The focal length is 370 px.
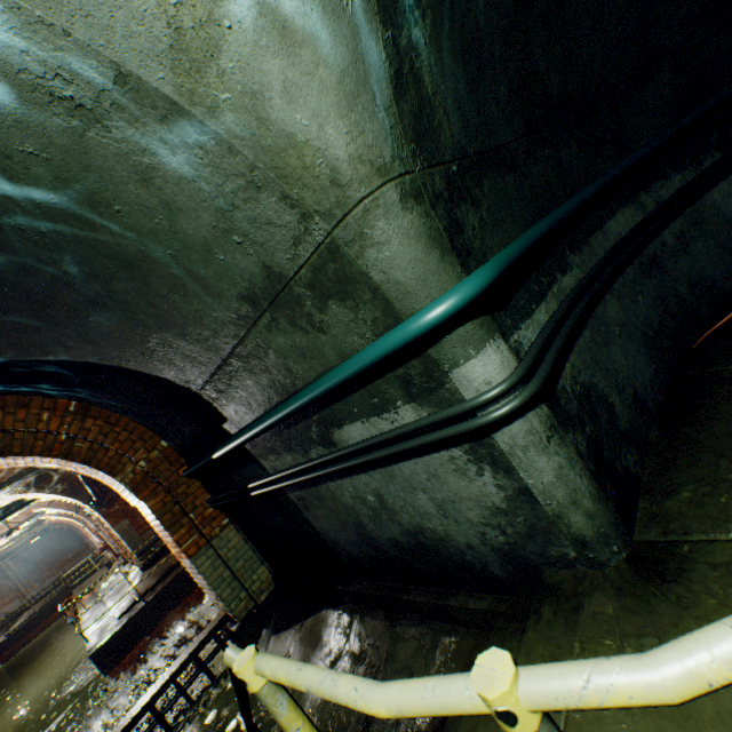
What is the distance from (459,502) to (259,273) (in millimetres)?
1875

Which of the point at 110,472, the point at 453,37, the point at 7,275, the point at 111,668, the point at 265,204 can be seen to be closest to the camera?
the point at 265,204

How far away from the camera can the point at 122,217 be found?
79.7 inches

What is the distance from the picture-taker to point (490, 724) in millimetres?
1802

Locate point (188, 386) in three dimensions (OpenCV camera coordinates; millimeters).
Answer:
(-1728, 195, 3557)

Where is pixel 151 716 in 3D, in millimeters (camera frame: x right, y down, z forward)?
(-3351, 5477, 5719)

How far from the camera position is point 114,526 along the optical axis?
39.7 ft

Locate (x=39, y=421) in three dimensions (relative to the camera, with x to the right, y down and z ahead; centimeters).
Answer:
(-385, 65, 431)

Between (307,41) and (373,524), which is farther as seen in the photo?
(373,524)

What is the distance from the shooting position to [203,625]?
6582mm

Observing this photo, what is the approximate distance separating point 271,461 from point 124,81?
2.98m

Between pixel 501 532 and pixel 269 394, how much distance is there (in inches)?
75.8

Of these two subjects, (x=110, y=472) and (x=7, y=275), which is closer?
(x=7, y=275)

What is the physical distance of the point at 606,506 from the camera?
196cm

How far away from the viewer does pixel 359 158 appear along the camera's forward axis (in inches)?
62.4

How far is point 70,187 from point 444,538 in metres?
3.06

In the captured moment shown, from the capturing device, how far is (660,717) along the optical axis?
4.35 feet

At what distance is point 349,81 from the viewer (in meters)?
1.49

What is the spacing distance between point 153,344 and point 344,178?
2.40 metres

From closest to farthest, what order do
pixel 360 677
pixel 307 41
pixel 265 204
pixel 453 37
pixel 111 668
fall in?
pixel 360 677 < pixel 307 41 < pixel 265 204 < pixel 453 37 < pixel 111 668

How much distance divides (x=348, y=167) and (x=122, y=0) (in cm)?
90

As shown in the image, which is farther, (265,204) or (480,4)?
(480,4)

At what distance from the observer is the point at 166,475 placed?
4.88 meters
